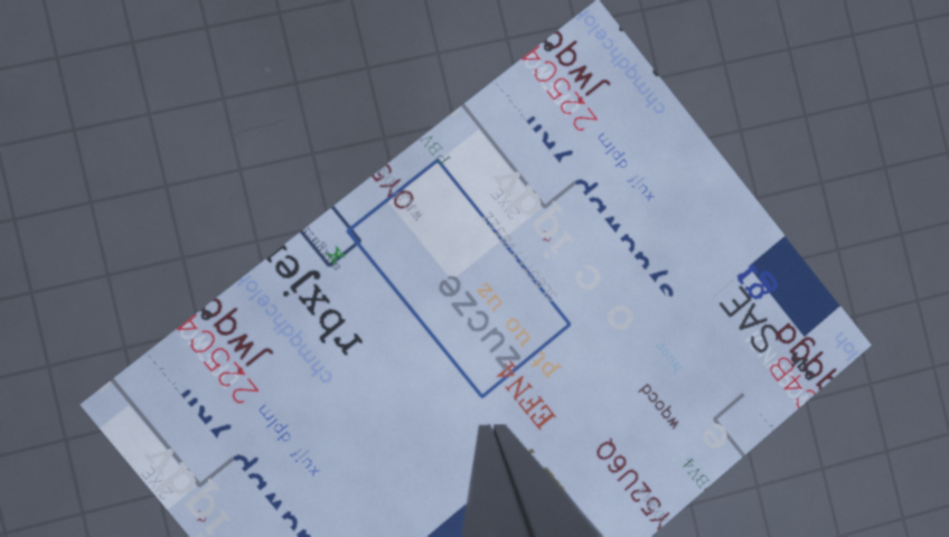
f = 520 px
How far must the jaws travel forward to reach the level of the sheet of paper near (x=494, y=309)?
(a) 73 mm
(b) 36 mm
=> (a) 73 mm
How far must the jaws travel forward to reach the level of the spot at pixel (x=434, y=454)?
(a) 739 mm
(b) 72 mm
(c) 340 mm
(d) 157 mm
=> (b) 72 mm
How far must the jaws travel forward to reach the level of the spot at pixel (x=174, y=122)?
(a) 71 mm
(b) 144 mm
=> (a) 71 mm
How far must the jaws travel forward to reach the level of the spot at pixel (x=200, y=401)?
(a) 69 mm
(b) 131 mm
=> (a) 69 mm
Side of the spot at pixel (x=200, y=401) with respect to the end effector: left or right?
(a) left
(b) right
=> (a) left
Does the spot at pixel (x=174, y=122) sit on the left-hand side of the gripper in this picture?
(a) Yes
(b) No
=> (a) Yes
